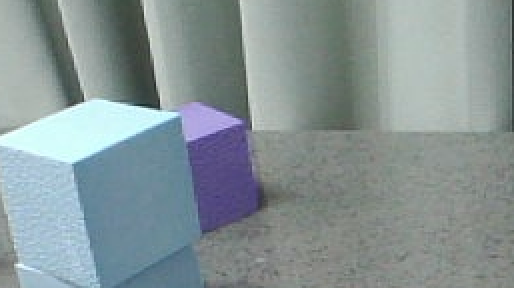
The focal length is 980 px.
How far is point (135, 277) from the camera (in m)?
0.432
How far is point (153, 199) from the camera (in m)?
0.424
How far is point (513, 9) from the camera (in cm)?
66.1
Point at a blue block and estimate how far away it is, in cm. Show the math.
Pixel: (93, 177)
Edge pixels: (8, 219), (190, 172)
Size in the image = √((190 − 8)² + (219 − 172)²) = 188 px
True size ≈ 8.2 cm
Depth = focal length × true size ÷ size in the image = 980 × 8.2 ÷ 188 = 42.7 cm
